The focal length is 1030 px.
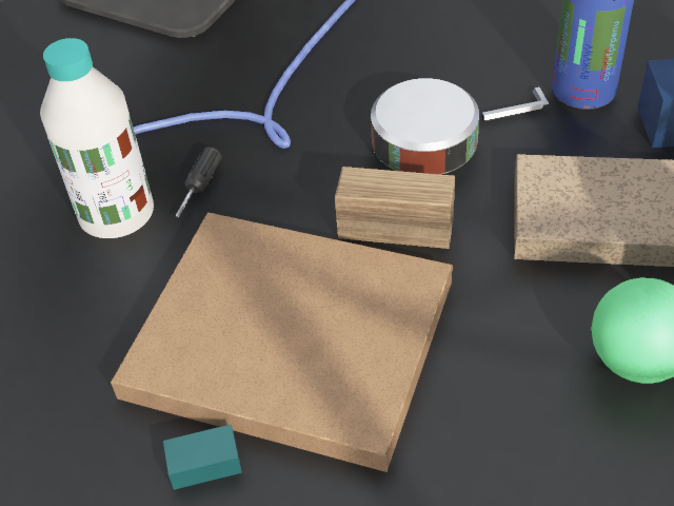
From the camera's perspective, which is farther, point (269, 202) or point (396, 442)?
point (269, 202)

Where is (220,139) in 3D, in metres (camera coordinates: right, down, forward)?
(-0.096, -0.093, 0.845)

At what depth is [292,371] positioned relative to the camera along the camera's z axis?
662 millimetres

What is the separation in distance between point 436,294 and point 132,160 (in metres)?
0.240

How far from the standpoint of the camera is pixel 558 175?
0.762 meters

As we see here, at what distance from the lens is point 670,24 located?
911 millimetres

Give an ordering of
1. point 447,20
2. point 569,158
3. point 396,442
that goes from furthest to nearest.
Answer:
1. point 447,20
2. point 569,158
3. point 396,442

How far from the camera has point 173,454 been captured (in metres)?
0.630

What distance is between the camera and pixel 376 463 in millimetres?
629

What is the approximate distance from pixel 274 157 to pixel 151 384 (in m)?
0.241

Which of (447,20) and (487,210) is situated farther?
(447,20)

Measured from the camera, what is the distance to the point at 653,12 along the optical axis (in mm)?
925

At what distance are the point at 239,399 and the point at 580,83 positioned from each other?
382mm

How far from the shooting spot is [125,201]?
0.758m

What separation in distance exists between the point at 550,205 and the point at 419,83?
156mm

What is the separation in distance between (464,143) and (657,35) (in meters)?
0.242

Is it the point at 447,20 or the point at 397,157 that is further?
the point at 447,20

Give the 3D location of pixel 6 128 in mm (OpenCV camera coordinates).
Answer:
(-280, -106, 871)

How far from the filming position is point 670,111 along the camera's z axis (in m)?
0.781

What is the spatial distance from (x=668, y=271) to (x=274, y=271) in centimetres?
27.8

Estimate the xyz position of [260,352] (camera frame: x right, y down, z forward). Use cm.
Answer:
(-5.0, 6.5, 67.4)

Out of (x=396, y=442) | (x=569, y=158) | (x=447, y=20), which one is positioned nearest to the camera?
(x=396, y=442)

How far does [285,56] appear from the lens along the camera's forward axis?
913 millimetres
